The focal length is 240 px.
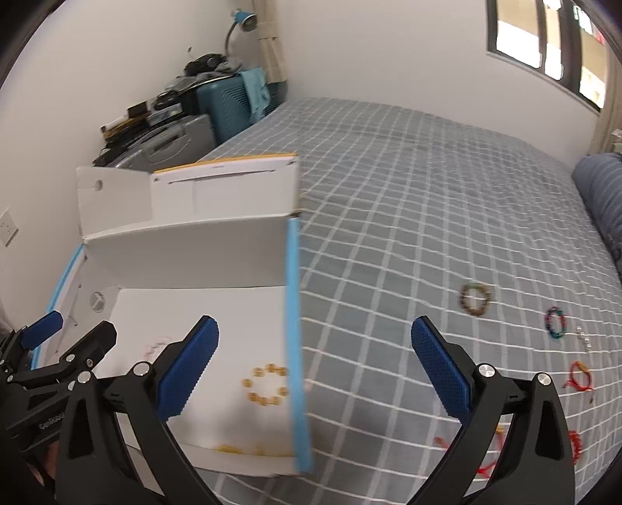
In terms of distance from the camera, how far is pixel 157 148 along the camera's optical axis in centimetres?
59.9

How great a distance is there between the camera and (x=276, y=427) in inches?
7.82

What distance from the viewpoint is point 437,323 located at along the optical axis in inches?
10.87

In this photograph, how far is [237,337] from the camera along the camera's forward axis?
0.896ft

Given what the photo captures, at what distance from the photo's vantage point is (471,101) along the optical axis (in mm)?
743

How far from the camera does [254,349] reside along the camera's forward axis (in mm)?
262

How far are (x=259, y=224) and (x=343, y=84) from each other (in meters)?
1.066

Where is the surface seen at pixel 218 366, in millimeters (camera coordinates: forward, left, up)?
(245, 117, -135)

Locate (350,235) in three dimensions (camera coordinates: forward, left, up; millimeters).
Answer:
(406, -56, 30)

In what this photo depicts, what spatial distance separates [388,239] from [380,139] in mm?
525

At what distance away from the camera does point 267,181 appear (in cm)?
45.6

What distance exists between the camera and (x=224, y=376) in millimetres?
237

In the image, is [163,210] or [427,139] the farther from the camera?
[427,139]

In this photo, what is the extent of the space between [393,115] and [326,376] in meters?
0.988

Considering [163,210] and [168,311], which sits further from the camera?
[163,210]

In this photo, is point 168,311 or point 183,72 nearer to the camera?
point 168,311

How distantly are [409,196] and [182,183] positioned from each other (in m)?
0.502
